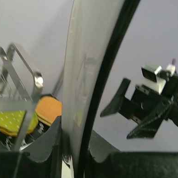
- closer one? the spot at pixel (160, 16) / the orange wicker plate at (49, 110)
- The spot at pixel (160, 16), I think.
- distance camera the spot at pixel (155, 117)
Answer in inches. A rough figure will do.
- 16 in or so.
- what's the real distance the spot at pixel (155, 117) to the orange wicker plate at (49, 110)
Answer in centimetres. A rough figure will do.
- ~63 cm
